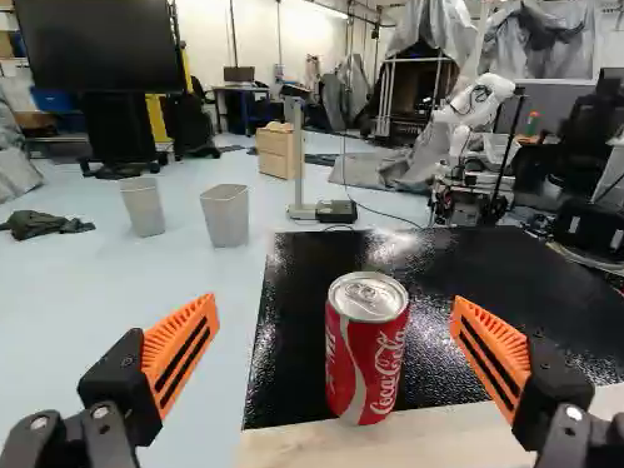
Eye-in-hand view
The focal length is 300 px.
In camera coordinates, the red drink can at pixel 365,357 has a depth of 20cm.
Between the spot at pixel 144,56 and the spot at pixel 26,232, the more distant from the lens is the spot at pixel 144,56.
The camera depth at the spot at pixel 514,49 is 293cm.
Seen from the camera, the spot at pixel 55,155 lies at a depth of 487cm.
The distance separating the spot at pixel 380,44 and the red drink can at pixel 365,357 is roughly 918cm.
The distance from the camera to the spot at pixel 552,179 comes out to 220cm.
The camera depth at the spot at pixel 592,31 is 275cm.
